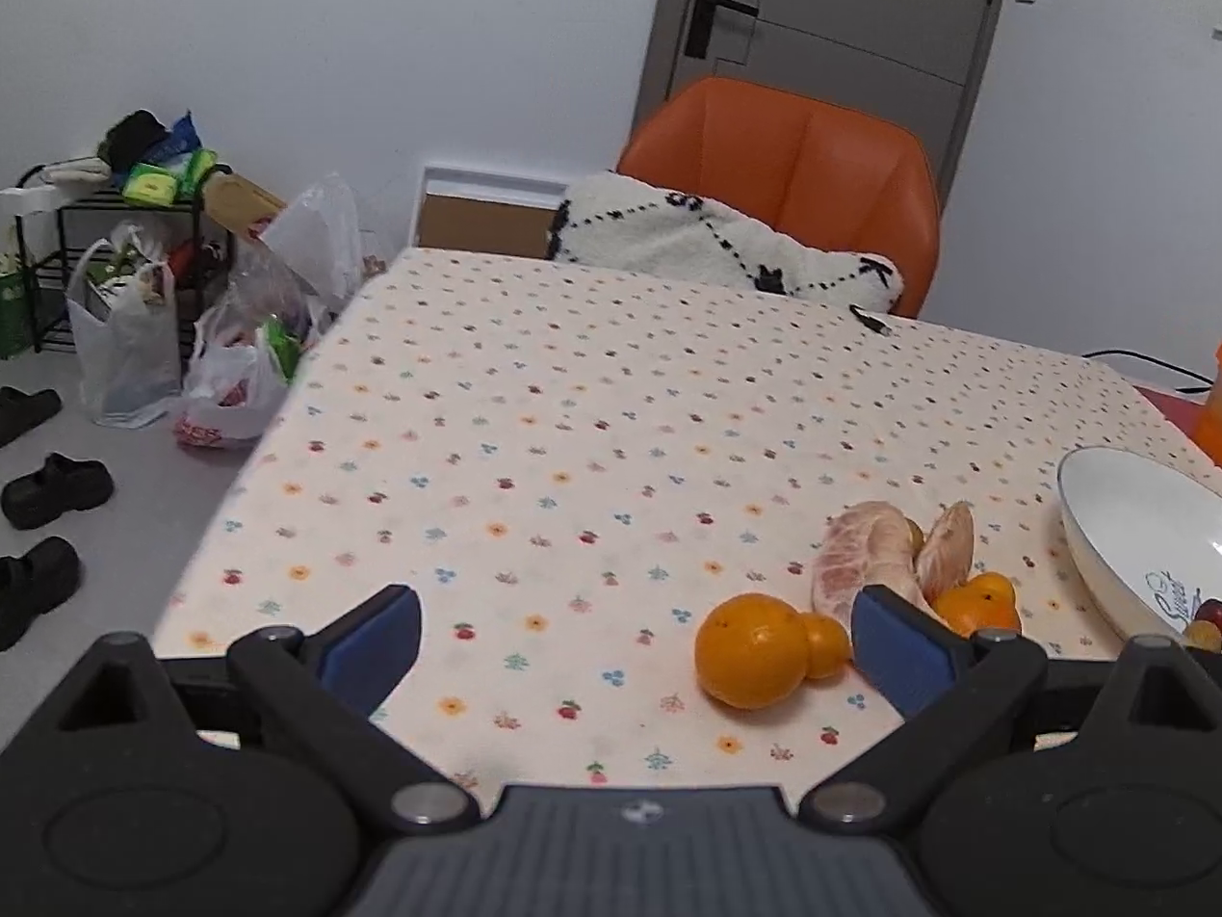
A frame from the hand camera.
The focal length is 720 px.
Turning the image 90 degrees clockwise, in which half would the white plate @ 1153,542 land, bottom or top?
Bottom
If the white plate @ 1153,542 were pushed to the right in the image, would it end up nearer the photo's centre?
No
